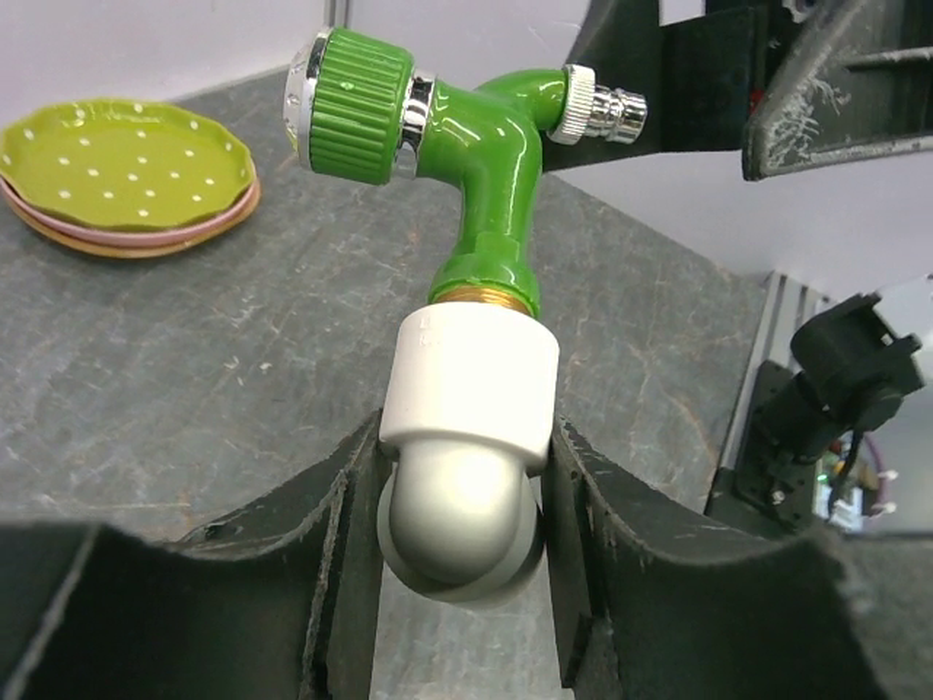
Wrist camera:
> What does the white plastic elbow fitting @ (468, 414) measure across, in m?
0.031 m
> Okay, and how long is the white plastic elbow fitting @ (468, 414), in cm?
6.0 cm
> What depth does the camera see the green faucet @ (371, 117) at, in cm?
14.4 cm
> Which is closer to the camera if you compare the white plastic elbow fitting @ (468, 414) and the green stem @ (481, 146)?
the white plastic elbow fitting
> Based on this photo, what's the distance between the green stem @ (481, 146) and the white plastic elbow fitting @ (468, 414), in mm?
79 mm
